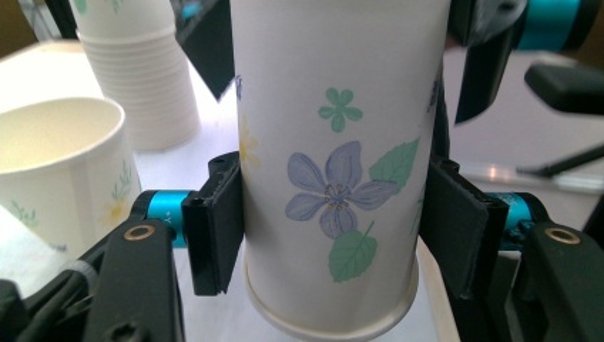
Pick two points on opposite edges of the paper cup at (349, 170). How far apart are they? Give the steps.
True size: about 4.7 cm
Endpoints: (242, 170), (426, 170)
Size in the image = 426 - 242 = 184 px
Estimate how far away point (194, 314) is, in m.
0.163
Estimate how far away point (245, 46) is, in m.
0.067
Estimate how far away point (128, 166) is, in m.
0.171
